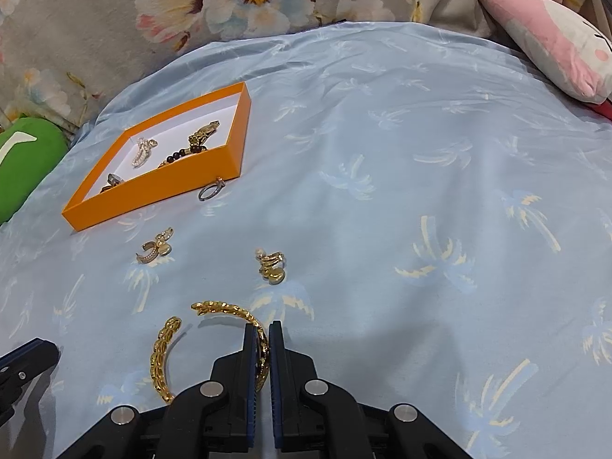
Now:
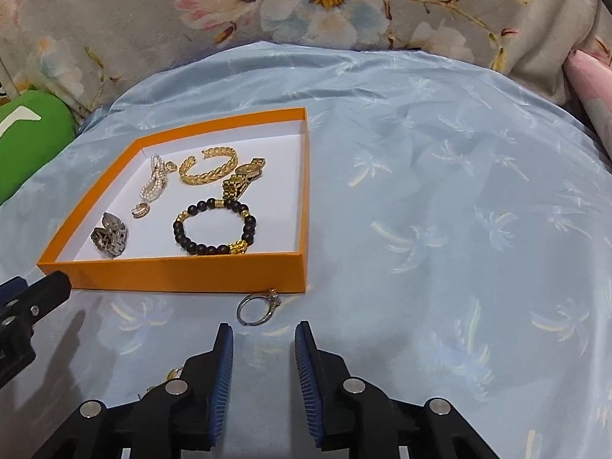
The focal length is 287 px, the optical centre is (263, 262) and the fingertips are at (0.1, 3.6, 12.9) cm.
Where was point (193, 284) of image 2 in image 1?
[171, 189]
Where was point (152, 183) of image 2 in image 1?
[140, 154]
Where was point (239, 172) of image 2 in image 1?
[200, 130]
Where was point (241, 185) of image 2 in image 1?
[201, 137]
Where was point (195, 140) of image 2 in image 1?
[168, 123]
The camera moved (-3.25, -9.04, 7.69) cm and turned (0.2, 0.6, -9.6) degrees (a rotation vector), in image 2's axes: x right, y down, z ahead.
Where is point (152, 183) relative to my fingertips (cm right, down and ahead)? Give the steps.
Match in image 1: (140, 154)
Lens distortion: too large to triangulate
Estimated depth ≈ 26.2 cm
Right of the camera ≈ -11.0 cm
Down from the camera ≈ -7.9 cm
From the fingertips = (right, down, depth) - fingertips = (-11.0, -7.9, 26.2) - (0.1, 3.6, 12.9) = (-11.1, -11.5, 13.3) cm
Between the fingers? no
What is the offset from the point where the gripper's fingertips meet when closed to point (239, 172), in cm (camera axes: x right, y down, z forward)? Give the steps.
Match in image 1: (200, 130)
Lens distortion: too large to triangulate
Estimated depth ≈ 23.7 cm
Right of the camera ≈ -2.1 cm
Down from the camera ≈ -7.7 cm
From the fingertips = (right, down, depth) - fingertips = (-2.1, -7.7, 23.7) - (0.1, 3.6, 12.9) = (-2.2, -11.3, 10.8) cm
Between the fingers? no
